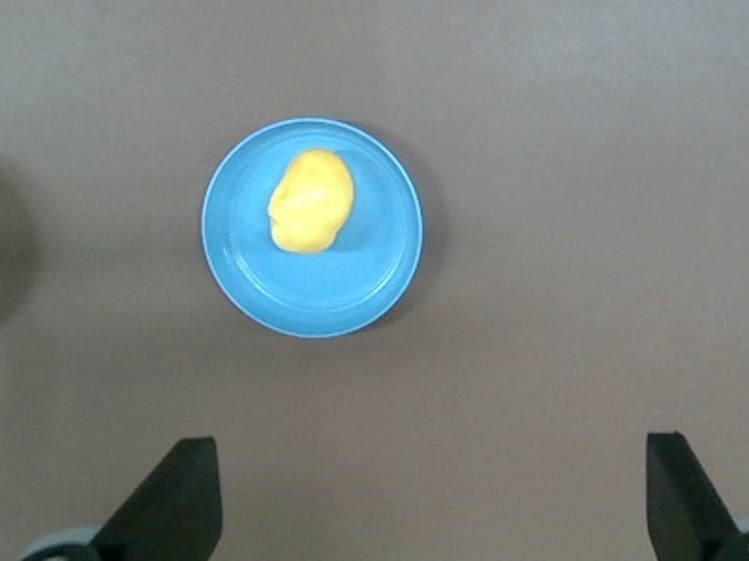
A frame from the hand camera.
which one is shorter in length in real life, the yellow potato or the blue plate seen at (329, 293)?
The yellow potato.
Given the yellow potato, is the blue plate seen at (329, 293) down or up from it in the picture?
Down.
